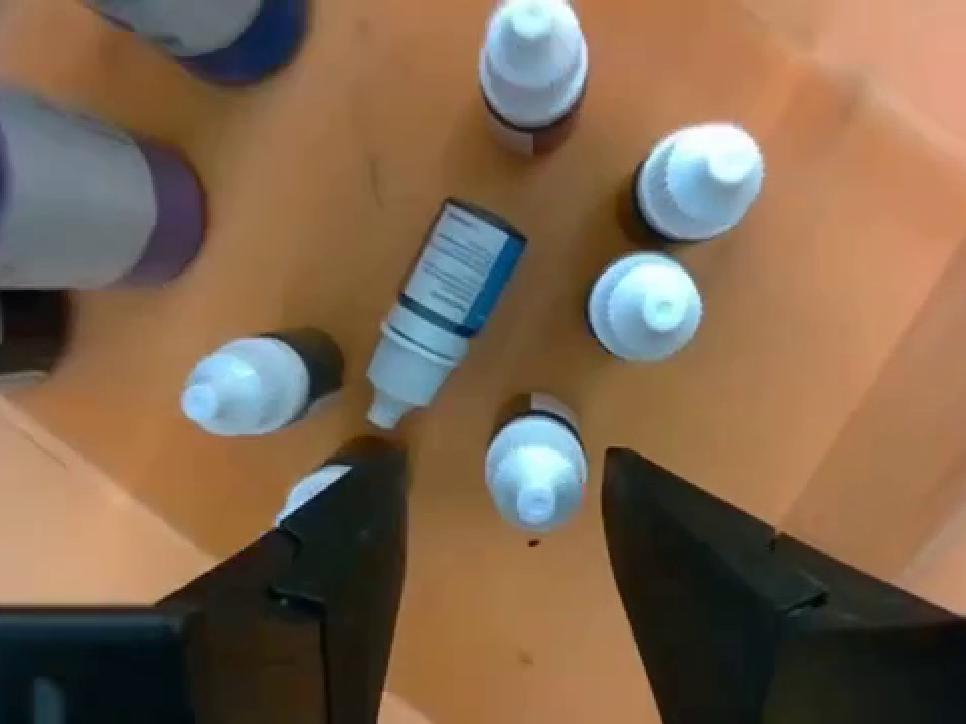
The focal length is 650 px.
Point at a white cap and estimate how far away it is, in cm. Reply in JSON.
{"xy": [701, 171], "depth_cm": 9.1}
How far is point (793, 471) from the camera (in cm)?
13.9
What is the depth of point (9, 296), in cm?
13.6
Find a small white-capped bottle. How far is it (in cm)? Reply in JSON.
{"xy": [642, 302], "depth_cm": 9.3}
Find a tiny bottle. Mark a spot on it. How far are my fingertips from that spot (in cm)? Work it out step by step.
Where the fingertips would meet: pixel (518, 481), depth ≈ 11.0 cm
Tiny bottle: pixel (258, 385), depth ≈ 10.8 cm
Forward = object depth - fingertip depth = 10.8 - 11.0 = -0.2 cm
Right of the fingertips ≈ -4.3 cm
Down from the fingertips ≈ -1.6 cm
Total distance = sqrt(forward^2 + right^2 + down^2) = sqrt((-0.2)^2 + (-4.3)^2 + (-1.6)^2) = 4.6 cm
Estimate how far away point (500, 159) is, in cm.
13.8
